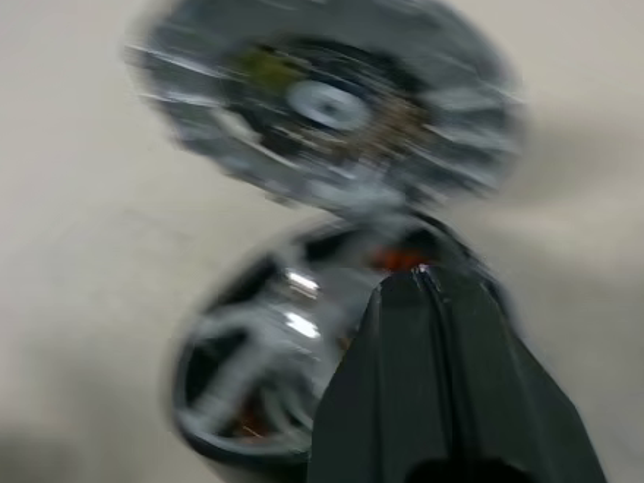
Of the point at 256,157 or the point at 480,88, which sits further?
the point at 256,157

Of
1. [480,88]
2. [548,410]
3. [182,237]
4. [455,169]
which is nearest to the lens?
[548,410]

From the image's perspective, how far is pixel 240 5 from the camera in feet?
0.40

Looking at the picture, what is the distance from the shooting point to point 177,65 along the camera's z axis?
14.0 cm

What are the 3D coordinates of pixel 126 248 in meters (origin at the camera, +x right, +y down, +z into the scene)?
(-0.088, 0.003, 0.267)

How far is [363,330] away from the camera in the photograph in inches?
2.98

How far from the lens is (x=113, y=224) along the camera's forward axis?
28.0 cm

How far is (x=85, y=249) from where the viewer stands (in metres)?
0.28

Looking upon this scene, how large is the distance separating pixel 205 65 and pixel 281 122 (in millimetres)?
27

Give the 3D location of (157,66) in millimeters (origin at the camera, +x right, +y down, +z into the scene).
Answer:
(-40, -43, 141)

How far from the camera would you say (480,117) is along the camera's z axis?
0.13 meters

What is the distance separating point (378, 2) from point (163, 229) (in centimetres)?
17.7

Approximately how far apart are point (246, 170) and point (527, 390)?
0.412 ft

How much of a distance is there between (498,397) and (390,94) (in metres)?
0.09

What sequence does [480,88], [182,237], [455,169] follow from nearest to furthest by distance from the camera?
[480,88] → [455,169] → [182,237]

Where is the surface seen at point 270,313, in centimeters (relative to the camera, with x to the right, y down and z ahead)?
(-1.5, 2.1, 17.0)

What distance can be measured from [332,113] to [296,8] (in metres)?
0.04

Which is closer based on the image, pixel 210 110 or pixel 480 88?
pixel 480 88

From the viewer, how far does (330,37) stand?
0.13 m

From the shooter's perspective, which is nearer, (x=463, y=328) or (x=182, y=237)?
(x=463, y=328)

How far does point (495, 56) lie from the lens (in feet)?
0.37

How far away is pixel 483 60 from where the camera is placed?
11.5cm

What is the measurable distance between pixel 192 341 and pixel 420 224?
0.07m
